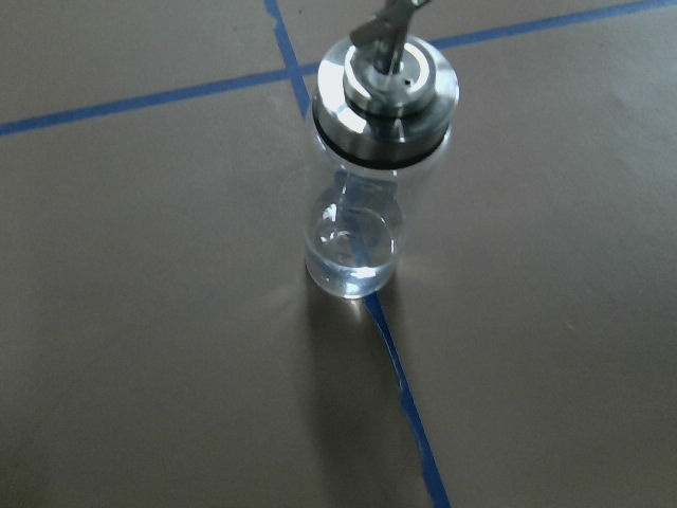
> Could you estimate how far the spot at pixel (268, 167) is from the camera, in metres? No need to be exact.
0.35 metres.
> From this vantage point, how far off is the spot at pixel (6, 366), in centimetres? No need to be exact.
28 centimetres.
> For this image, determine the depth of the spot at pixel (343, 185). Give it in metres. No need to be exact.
0.20 metres.
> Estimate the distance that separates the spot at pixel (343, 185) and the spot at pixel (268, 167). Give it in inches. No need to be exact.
6 inches.
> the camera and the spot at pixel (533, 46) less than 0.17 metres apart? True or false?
False.
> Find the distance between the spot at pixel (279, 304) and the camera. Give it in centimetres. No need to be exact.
31 centimetres.
